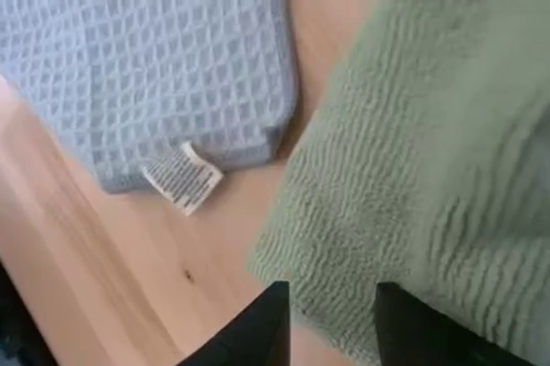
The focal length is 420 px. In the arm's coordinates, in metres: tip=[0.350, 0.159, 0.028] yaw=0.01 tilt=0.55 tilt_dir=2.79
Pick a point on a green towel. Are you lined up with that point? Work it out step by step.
Green towel: at (499, 184)
Going straight down, the gripper lands at: (343, 303)
Offset right in the picture ≈ 0.035 m
Offset up in the picture ≈ 0.033 m
Picture right, in the arm's axes = (cos(yaw), sin(yaw)) = (cos(0.01), sin(0.01)) = (1.000, 0.010)
Picture up, in the arm's axes = (-sin(yaw), cos(yaw)) = (-0.010, 1.000)
Move = offset right * picture right + offset up * picture up = 0.035 * (1.000, 0.010) + 0.033 * (-0.010, 1.000) = (0.035, 0.033) m
Target = tip + move = (0.350, 0.159) + (0.035, 0.033) = (0.385, 0.192) m
Distance to move = sqrt(0.035^2 + 0.033^2) = 0.048 m
Lined up (within 0.02 m)? 0.048 >= 0.02, so no
